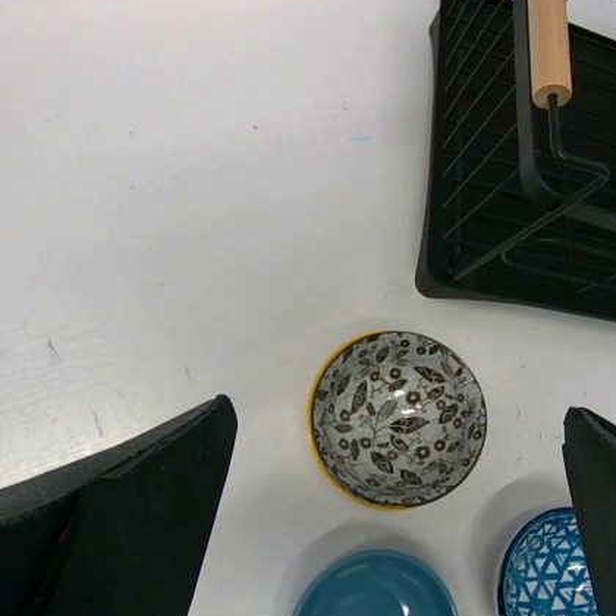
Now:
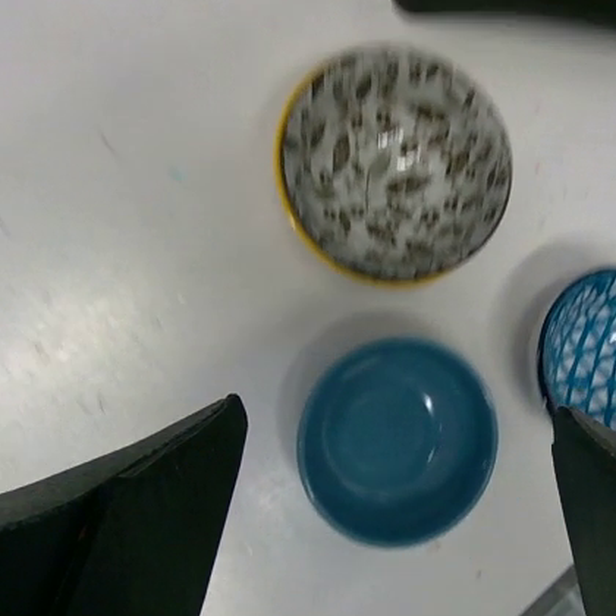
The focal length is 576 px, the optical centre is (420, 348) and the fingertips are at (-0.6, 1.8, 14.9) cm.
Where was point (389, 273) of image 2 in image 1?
[381, 499]
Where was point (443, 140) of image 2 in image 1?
[439, 395]
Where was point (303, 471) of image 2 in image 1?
out of view
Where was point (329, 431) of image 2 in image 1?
out of view
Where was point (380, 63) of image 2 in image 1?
[396, 341]
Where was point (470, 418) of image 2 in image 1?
out of view
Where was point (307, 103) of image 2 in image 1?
[338, 365]
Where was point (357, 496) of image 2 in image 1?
out of view
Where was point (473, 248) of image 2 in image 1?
[450, 487]
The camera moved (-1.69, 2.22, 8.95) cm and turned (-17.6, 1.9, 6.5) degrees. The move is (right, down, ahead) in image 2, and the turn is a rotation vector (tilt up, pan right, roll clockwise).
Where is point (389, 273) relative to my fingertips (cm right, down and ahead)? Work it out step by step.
Match in image 1: (381, 499)
Lens distortion: small
Without the rotation = (381, 499) rotated by (17.6, -1.9, -6.5) degrees = (370, 324)
Disparity in y = 324 − 273 = 51 px
Pixels from centre = 324 − 348 = -24 px
Depth = (focal length × move down − pixels from centre × move ahead) / disparity = (576 × 2.22 − (-24) × 8.95) / 51 = (1278.72 − (-214.8)) / 51 = 1493.52 / 51 = 29.3 cm
Right of the camera = (x − centre x) × depth / focal length = (389 − 420) × 29.3 / 576 = -1.6 cm
Down from the camera = (y − centre y) × depth / focal length = (273 − 348) × 29.3 / 576 = -3.8 cm
Offset = (right, down, depth) − fingertips = (-1.6, -3.8, 29.3) − (-0.6, 1.8, 14.9) = (-1.0, -5.6, 14.4) cm
Between the fingers? no
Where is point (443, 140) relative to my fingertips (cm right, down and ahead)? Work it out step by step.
Match in image 1: (439, 395)
Lens distortion: small
Without the rotation = (439, 395) rotated by (17.6, -1.9, -6.5) degrees = (415, 215)
Disparity in y = 215 − 140 = 75 px
Pixels from centre = 215 − 348 = -133 px
Depth = (focal length × move down − pixels from centre × move ahead) / disparity = (576 × 2.22 − (-133) × 8.95) / 75 = (1278.72 − (-1190.35)) / 75 = 2469.07 / 75 = 32.9 cm
Right of the camera = (x − centre x) × depth / focal length = (443 − 420) × 32.9 / 576 = 1.3 cm
Down from the camera = (y − centre y) × depth / focal length = (140 − 348) × 32.9 / 576 = -11.9 cm
Offset = (right, down, depth) − fingertips = (1.3, -11.9, 32.9) − (-0.6, 1.8, 14.9) = (1.9, -13.7, 18.0) cm
Between the fingers? no
